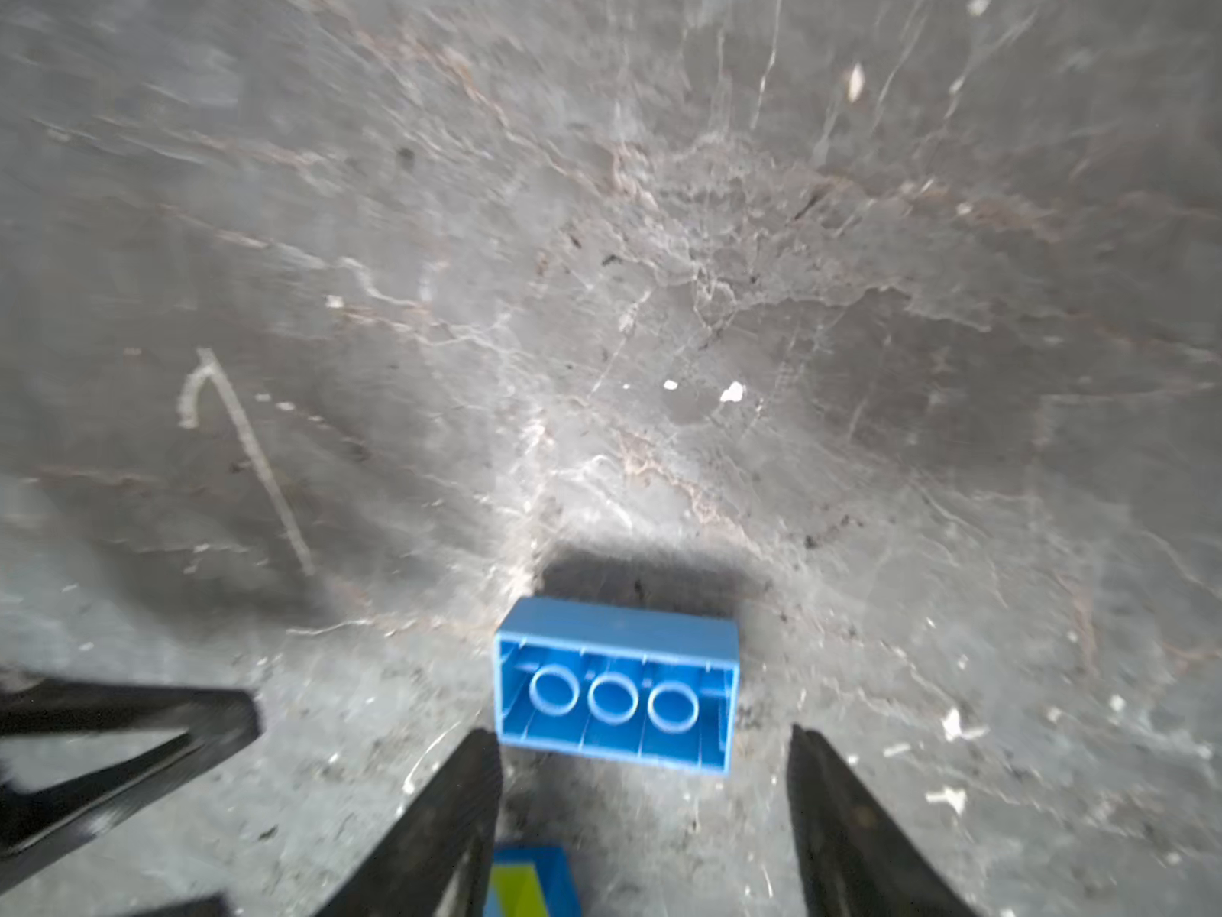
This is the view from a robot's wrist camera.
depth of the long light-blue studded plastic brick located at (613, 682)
~13.9 centimeters

